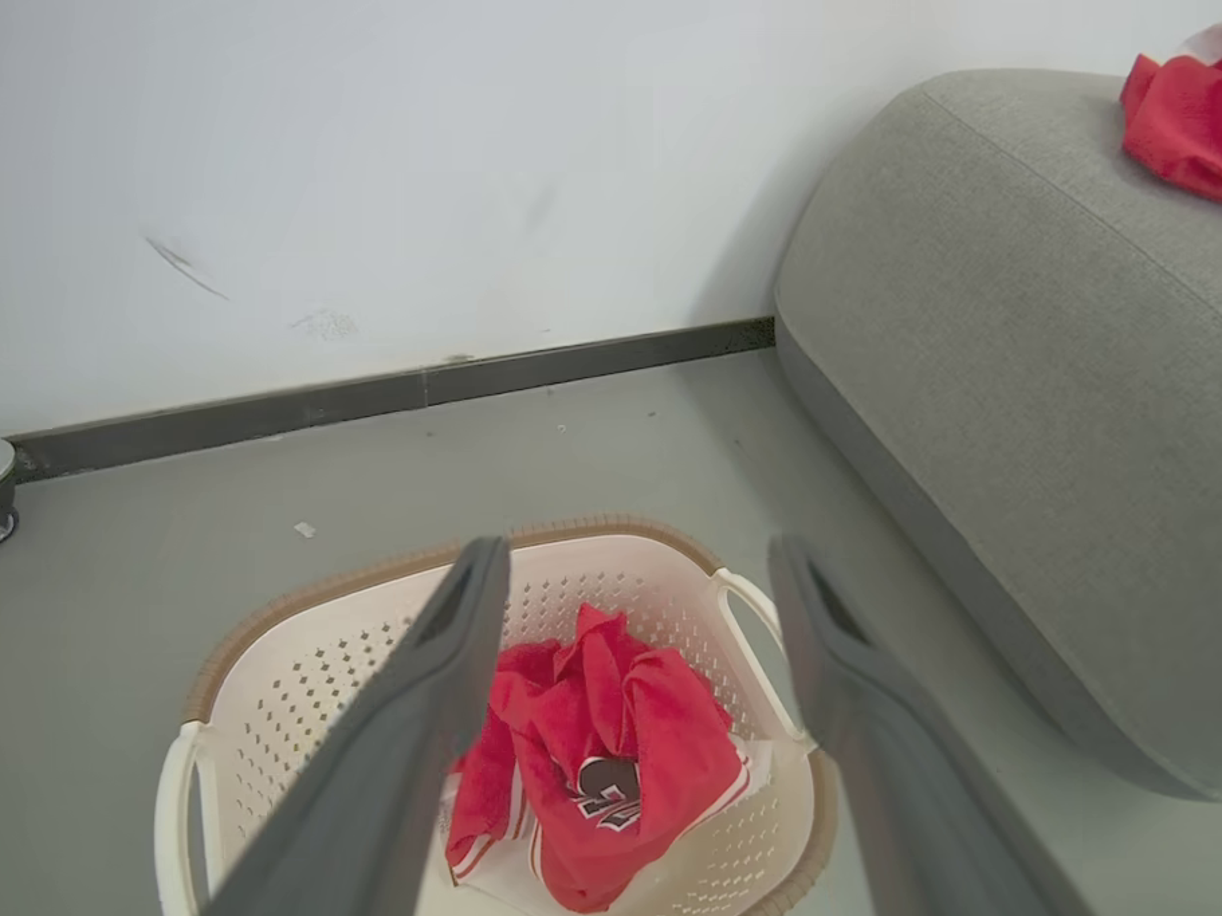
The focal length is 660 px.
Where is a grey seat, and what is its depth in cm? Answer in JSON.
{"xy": [1111, 403], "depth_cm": 40.4}
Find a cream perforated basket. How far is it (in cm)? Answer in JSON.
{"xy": [306, 672], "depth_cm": 36.5}
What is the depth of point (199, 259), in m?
0.45
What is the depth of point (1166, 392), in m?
0.38
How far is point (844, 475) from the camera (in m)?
0.69
